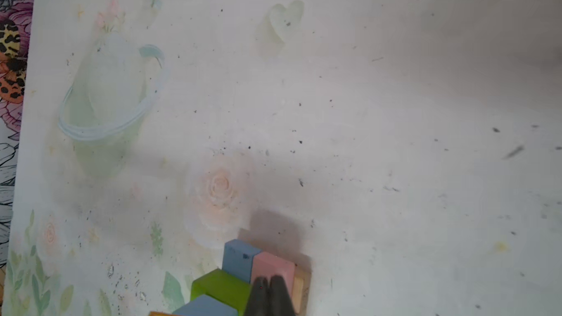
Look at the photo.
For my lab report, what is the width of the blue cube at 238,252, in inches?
1.0 in
